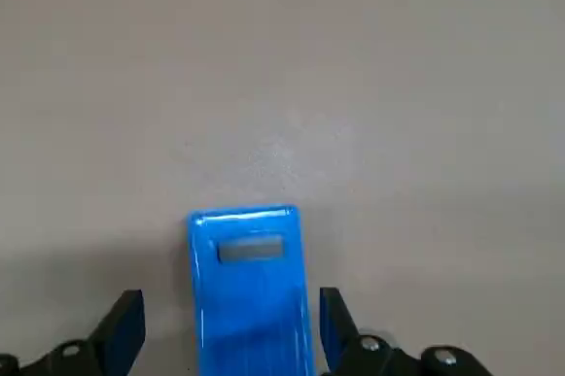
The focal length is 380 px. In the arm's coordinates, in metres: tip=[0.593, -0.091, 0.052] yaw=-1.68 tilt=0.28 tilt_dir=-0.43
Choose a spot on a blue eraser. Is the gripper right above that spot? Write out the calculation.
Blue eraser: at (252, 300)
Going straight down, the gripper lands at: (234, 294)
Error right in the picture ≈ 0.007 m
Error up in the picture ≈ -0.003 m
Picture right, in the arm's axes = (cos(yaw), sin(yaw)) = (cos(-1.68), sin(-1.68)) = (-0.109, -0.994)
Picture up, in the arm's axes = (-sin(yaw), cos(yaw)) = (0.994, -0.109)
Move = error right × picture right + error up × picture up = 0.007 × (-0.109, -0.994) + (-0.003) × (0.994, -0.109) = (-0.004, -0.007) m
Target = tip + move = (0.593, -0.091) + (-0.004, -0.007) = (0.589, -0.098) m
Distance to move = √((-0.004)² + (-0.007)²) = 0.008 m
Lined up (within 0.02 m)? 0.008 < 0.02, so yes
